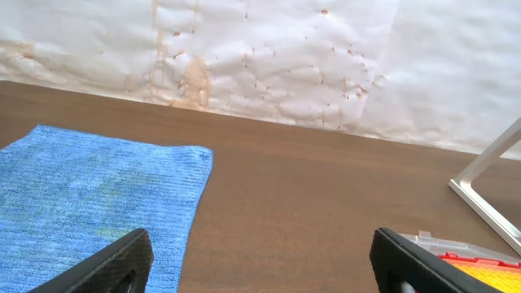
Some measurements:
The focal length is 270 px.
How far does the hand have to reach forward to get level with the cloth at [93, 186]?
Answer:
19.9 cm
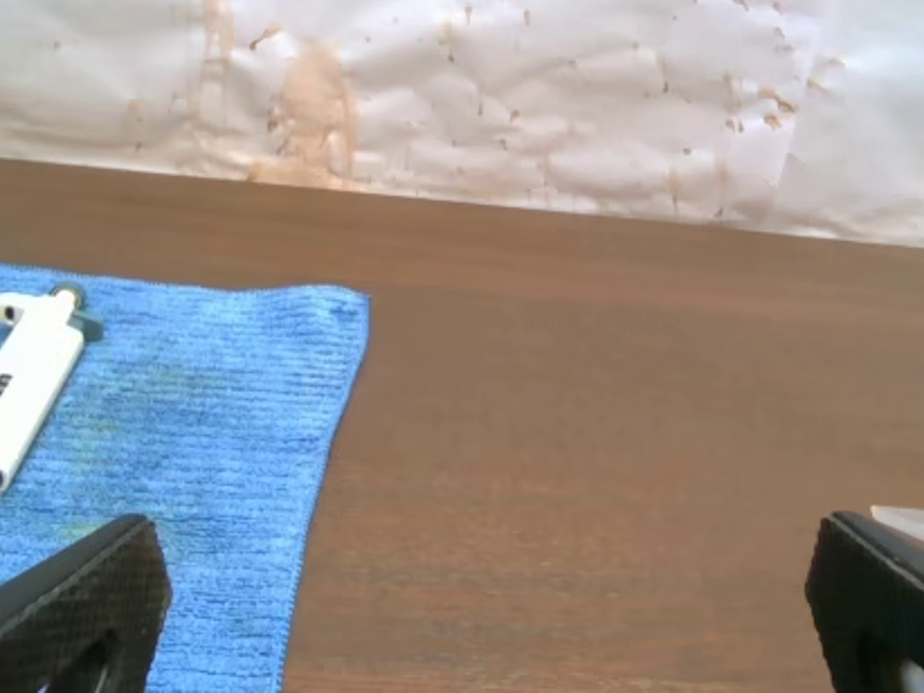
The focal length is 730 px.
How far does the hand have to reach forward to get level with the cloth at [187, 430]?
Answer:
20.1 cm
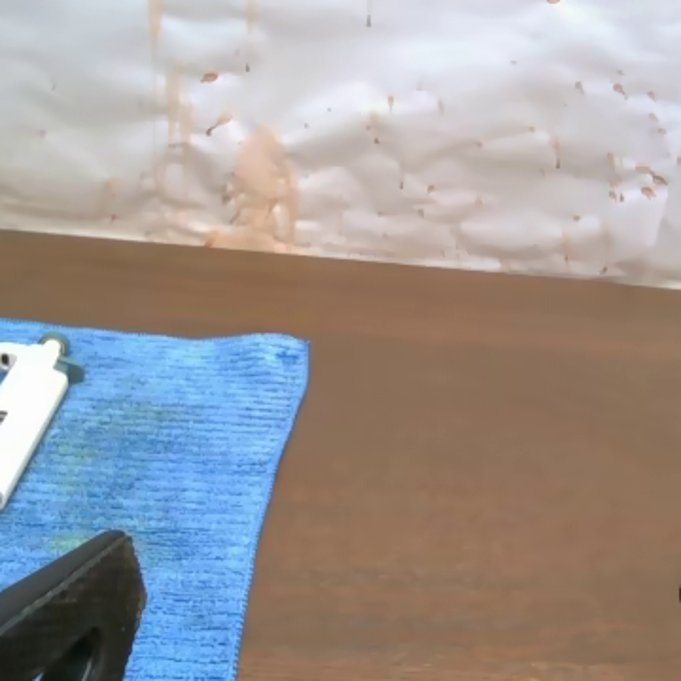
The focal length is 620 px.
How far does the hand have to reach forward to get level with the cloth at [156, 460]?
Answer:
19.8 cm
